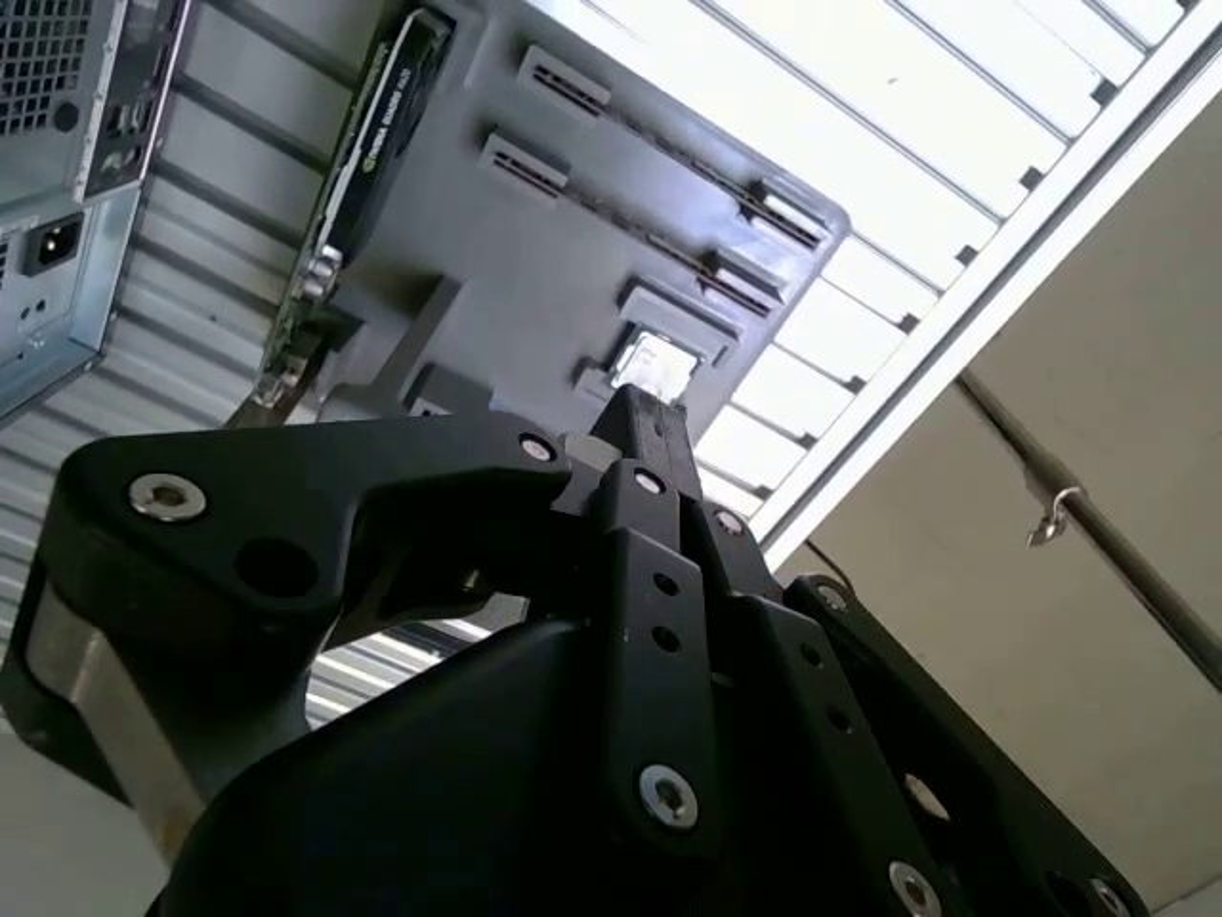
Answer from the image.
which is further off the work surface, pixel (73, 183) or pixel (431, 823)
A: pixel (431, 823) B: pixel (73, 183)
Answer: A
